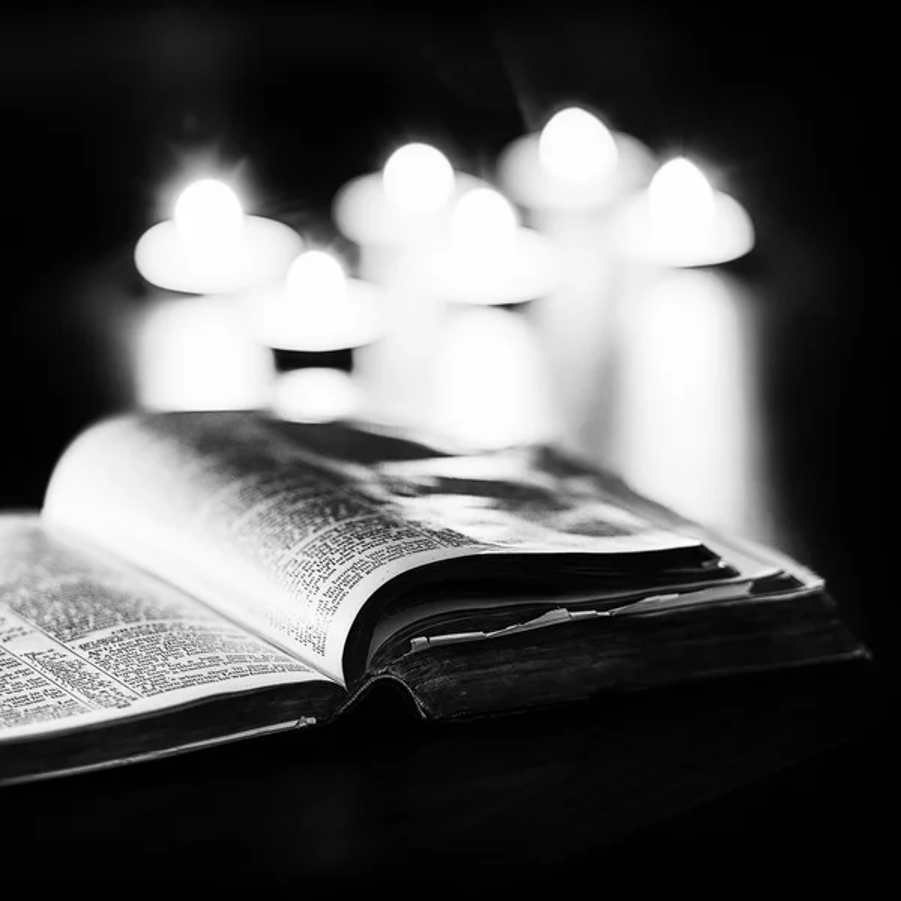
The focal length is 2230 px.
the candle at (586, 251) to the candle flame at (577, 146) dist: 9.0 cm.
